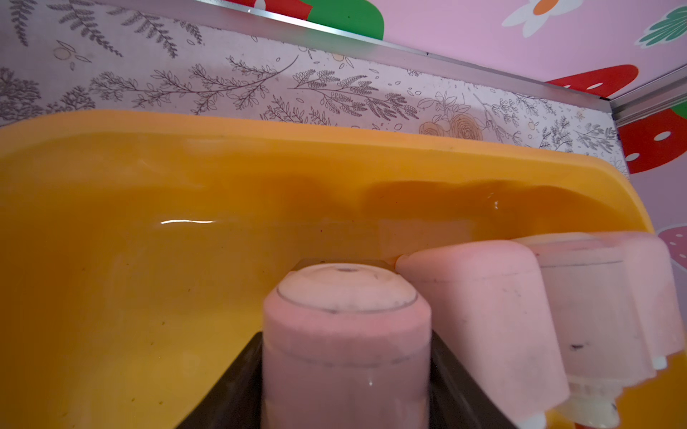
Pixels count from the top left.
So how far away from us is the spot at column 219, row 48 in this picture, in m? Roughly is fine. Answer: 0.17
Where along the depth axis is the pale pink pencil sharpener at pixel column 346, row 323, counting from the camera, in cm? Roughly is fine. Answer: 6
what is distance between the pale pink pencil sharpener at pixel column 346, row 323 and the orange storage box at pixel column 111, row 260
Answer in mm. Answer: 138
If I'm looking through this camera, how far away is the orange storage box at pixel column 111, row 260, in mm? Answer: 126
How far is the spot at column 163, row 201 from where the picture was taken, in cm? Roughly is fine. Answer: 12
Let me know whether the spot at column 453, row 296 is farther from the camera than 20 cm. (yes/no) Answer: no
